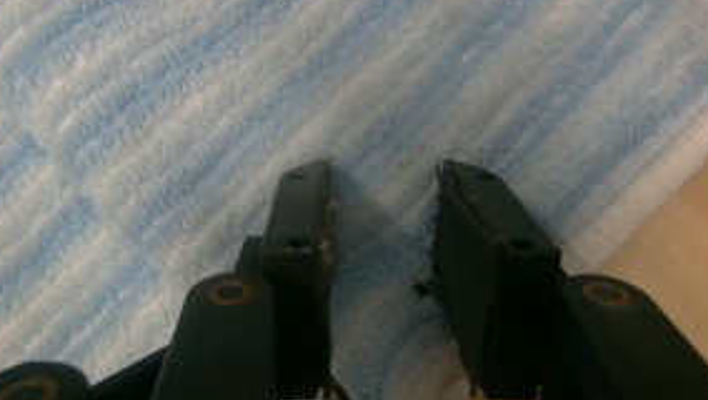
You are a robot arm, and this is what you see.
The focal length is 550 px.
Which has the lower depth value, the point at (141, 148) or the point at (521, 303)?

point at (521, 303)

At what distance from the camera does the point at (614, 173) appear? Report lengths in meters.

0.100

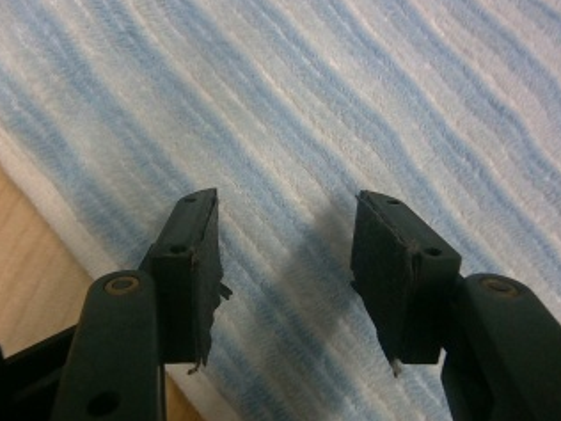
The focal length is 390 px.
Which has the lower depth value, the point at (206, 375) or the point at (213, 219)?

point at (213, 219)

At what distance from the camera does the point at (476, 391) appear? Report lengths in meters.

0.065

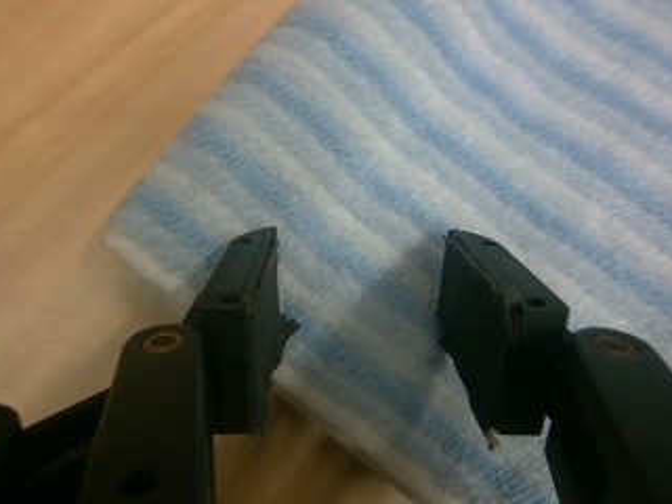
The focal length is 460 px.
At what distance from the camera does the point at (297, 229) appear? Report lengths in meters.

0.104

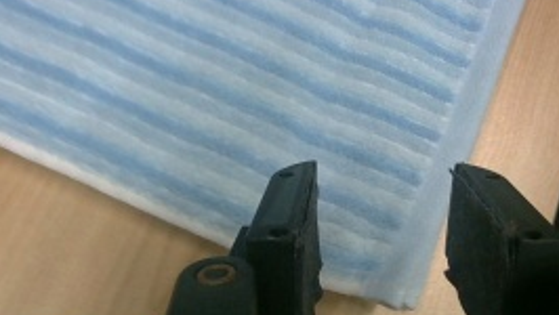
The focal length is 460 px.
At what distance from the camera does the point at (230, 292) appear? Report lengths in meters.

0.067

